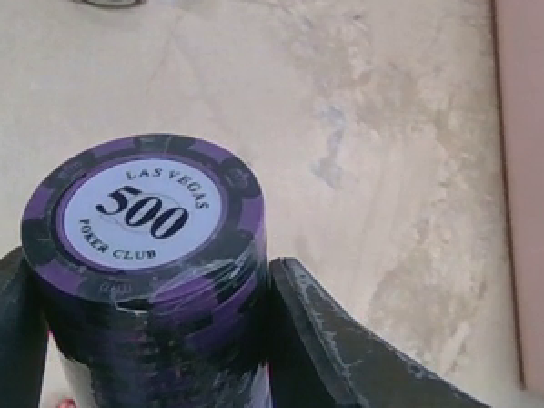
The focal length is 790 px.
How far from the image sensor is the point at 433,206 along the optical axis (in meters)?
0.630

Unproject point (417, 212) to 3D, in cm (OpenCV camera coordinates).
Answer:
(10.9, 0.5, 61.4)

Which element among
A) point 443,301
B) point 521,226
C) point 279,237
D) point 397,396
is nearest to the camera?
point 397,396

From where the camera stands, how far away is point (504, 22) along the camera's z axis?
682mm

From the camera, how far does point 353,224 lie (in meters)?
0.561

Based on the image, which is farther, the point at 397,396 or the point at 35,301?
the point at 35,301

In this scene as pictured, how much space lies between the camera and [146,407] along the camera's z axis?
0.133 m

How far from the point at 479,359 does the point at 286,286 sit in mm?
579

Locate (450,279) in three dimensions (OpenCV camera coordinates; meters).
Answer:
(0.139, 0.058, 0.643)

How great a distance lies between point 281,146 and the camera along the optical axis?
51.1cm

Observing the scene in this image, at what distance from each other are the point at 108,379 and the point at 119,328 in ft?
0.051

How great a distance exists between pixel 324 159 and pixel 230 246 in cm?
42.5

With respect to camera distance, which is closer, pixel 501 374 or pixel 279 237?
pixel 279 237

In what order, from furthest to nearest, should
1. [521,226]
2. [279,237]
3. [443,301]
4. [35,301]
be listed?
1. [521,226]
2. [443,301]
3. [279,237]
4. [35,301]

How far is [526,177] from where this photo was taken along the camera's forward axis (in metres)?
0.674

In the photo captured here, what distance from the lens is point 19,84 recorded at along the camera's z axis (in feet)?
1.253

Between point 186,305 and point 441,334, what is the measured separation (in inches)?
21.36

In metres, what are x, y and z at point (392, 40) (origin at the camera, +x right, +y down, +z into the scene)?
(0.090, -0.124, 0.596)

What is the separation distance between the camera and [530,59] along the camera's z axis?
662 mm

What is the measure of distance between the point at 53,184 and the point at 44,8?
0.292 m

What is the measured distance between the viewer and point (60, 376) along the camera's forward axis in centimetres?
40.0

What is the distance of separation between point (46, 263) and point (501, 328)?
2.049ft
